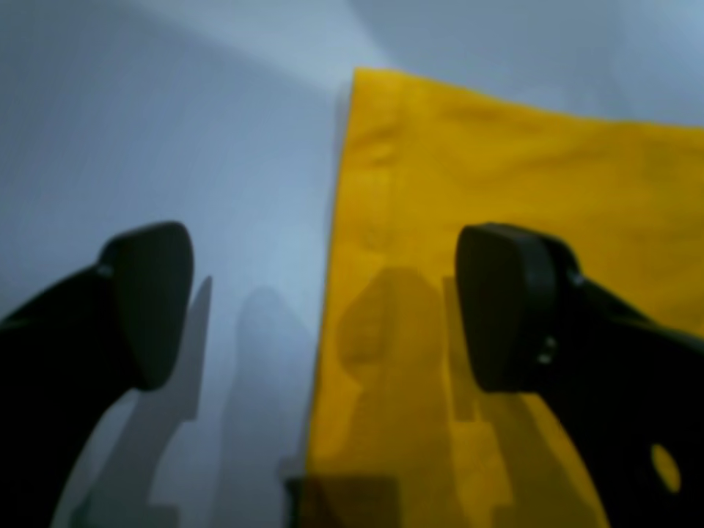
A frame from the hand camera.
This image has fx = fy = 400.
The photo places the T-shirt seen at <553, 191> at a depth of 0.161 m.
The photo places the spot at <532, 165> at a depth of 0.164 m.
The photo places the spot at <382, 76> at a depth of 0.169 m.
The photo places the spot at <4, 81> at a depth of 0.163 m.
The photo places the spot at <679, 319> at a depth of 0.147 m.
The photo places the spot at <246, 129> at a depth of 0.161 m.
